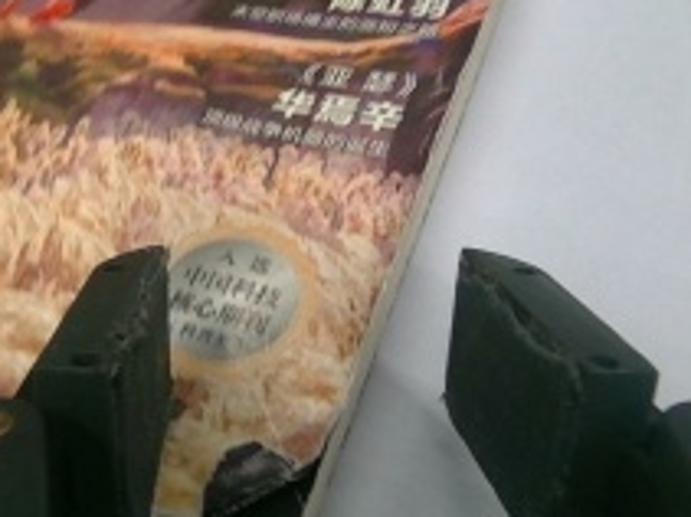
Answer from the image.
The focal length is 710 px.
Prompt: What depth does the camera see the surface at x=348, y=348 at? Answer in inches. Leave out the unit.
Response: 4.5

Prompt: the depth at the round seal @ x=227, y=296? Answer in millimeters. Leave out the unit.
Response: 114

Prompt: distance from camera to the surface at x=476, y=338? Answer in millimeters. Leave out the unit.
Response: 93

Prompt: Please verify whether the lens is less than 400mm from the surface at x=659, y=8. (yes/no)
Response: yes

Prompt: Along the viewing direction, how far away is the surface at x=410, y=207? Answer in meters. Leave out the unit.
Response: 0.129

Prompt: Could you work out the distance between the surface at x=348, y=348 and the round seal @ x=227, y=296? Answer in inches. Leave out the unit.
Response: 0.8

